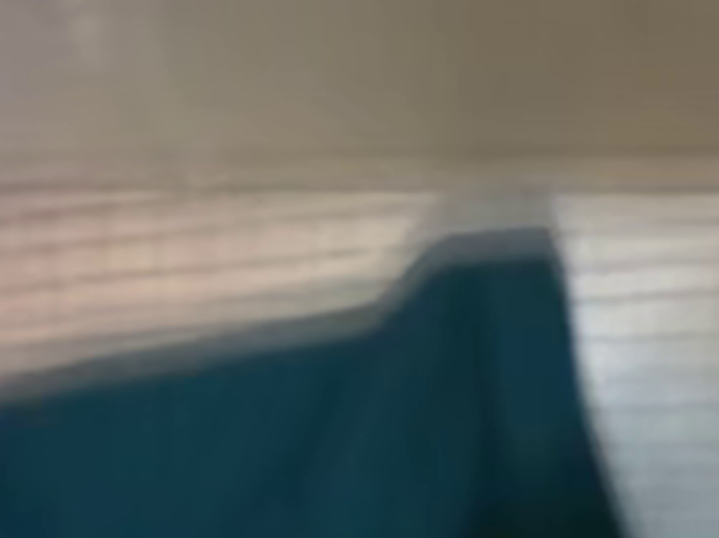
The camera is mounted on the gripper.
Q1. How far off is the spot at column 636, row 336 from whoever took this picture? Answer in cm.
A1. The depth is 26 cm.

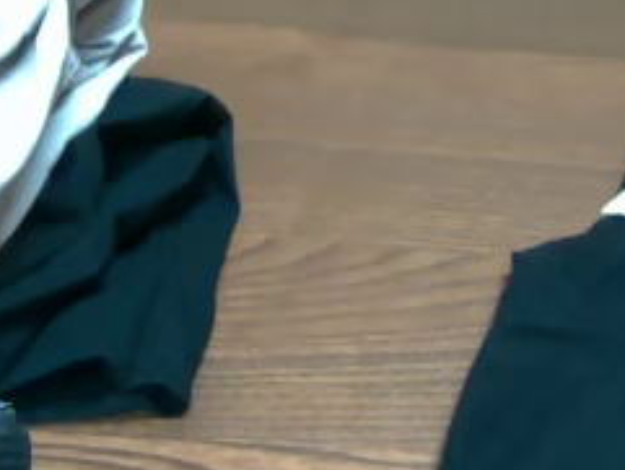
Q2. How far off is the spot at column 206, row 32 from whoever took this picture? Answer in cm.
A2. The depth is 60 cm.

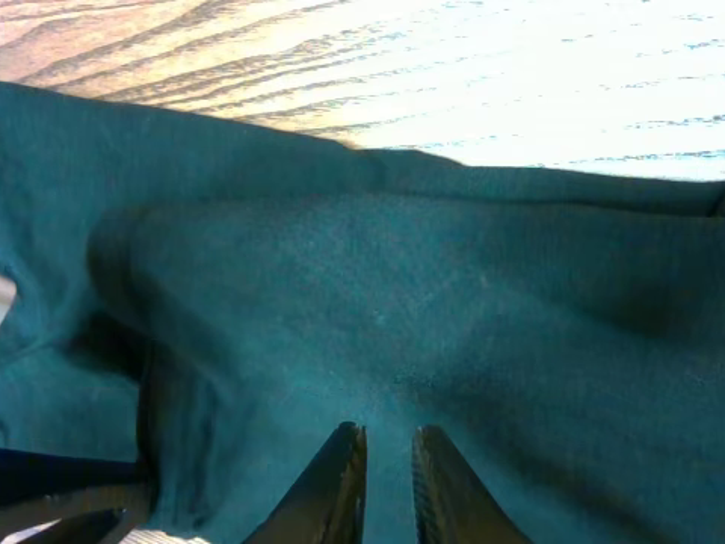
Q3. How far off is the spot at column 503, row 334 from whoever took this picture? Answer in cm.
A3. The depth is 15 cm.

